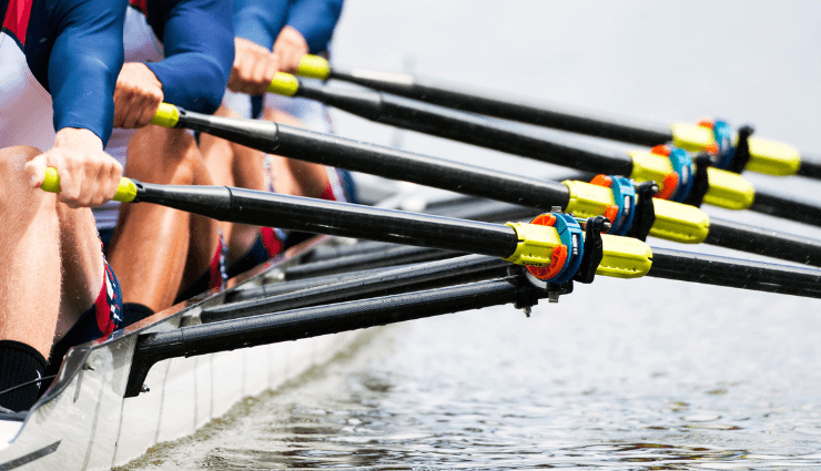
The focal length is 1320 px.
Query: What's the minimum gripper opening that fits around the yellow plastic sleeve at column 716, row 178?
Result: about 0.06 m
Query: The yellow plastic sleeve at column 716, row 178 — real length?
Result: about 0.25 m
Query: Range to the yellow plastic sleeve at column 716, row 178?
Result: about 2.46 m
